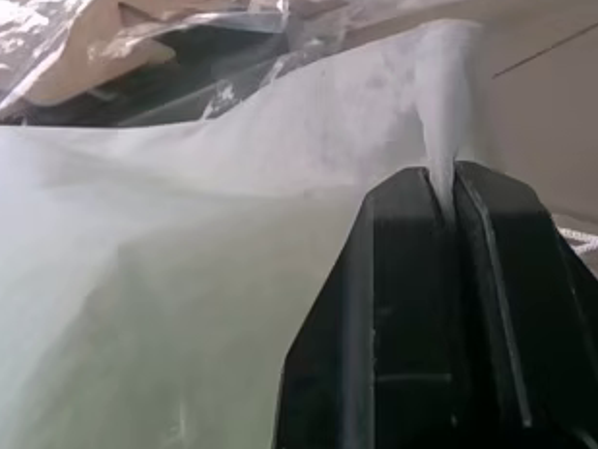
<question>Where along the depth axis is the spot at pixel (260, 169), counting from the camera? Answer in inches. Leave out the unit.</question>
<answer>5.0</answer>
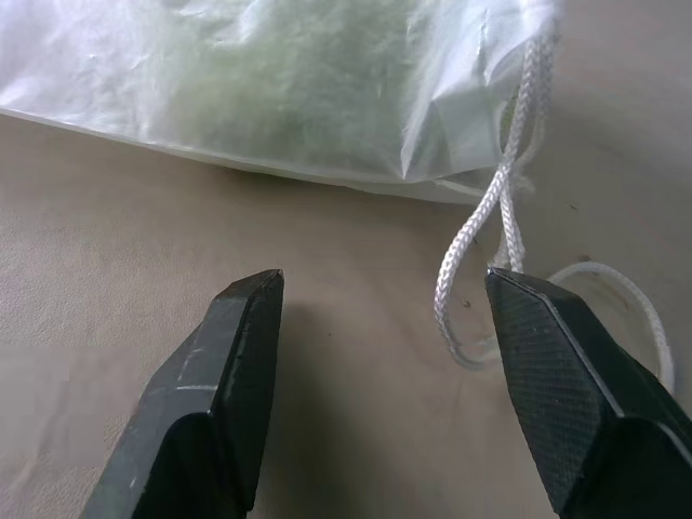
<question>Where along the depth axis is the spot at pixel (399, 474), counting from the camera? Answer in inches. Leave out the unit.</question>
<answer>3.4</answer>
